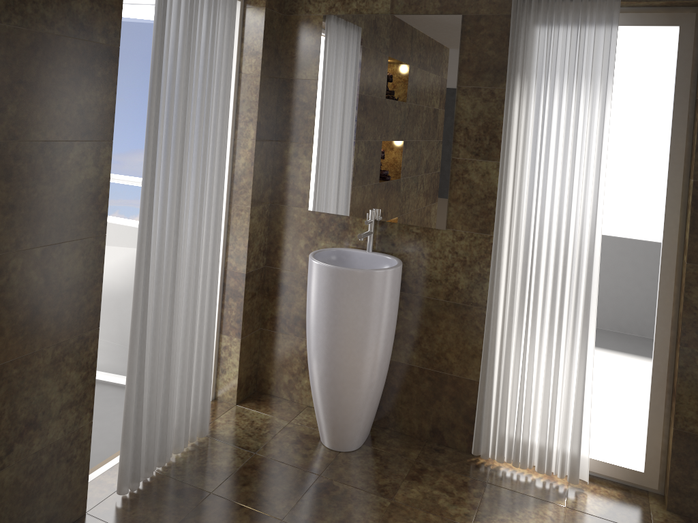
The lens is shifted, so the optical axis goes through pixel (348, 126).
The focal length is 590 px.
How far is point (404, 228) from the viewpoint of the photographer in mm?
3025

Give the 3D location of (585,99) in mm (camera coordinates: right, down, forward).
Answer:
(1073, -120, 2675)

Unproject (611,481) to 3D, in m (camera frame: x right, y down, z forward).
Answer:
(1.21, 1.64, 2.72)

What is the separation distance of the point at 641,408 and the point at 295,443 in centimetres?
215

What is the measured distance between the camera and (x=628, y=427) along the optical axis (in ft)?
10.8

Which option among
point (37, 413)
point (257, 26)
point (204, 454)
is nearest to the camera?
point (37, 413)

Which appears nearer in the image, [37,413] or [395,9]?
[37,413]

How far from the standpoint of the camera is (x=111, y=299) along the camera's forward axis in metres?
3.35

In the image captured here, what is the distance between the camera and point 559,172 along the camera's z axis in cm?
273

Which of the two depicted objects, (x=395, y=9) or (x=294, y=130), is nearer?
(x=395, y=9)

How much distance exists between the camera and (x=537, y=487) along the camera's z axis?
8.64 ft

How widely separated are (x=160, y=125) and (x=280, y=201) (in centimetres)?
107

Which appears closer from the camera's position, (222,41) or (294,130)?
(222,41)

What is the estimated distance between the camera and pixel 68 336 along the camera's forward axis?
6.93 ft

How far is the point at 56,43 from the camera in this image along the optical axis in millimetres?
1980

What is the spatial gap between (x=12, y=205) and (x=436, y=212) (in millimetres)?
1864

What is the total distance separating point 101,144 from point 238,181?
1082 mm

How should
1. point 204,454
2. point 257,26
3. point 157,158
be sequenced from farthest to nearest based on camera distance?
point 257,26 → point 204,454 → point 157,158

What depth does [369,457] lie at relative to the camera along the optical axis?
277 centimetres

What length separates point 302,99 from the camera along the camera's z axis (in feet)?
10.7

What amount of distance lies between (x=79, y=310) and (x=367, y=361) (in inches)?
50.1

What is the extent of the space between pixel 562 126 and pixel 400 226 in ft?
3.09

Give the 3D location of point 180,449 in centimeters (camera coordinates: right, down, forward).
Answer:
(-76, 146, 265)
